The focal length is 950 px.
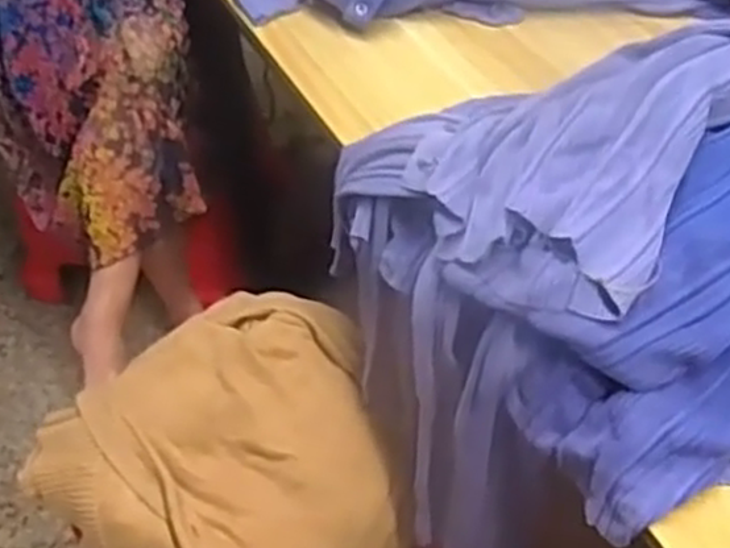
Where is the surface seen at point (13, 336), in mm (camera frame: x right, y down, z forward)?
(-610, 109, 1646)

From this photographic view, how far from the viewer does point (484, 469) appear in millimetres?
716

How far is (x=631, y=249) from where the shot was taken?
1.933 ft

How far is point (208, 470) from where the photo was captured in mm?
888

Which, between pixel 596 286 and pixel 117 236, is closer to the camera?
pixel 596 286

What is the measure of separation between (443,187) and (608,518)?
25.4cm

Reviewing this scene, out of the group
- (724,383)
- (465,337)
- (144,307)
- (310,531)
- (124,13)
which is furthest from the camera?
(144,307)

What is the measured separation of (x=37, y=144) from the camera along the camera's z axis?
1360 mm

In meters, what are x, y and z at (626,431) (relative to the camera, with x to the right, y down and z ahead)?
(0.163, 0.098, 0.587)

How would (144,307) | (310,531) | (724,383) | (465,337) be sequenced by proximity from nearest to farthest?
(724,383)
(465,337)
(310,531)
(144,307)

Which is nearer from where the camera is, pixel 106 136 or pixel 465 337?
pixel 465 337

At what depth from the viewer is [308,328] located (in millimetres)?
950

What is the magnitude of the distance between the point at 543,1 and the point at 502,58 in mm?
94

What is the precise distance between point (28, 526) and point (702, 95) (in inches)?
45.86

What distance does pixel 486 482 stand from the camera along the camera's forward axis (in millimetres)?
726

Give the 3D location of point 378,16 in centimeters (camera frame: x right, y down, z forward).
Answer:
(1.4, -25.9, 96.3)

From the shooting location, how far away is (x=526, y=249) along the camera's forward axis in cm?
61.2

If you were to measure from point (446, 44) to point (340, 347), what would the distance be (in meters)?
0.319

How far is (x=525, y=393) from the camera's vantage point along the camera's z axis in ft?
2.077

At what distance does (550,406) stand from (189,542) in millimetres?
373

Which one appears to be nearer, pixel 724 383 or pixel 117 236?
pixel 724 383

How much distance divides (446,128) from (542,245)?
0.522 feet

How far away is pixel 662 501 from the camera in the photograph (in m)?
0.569
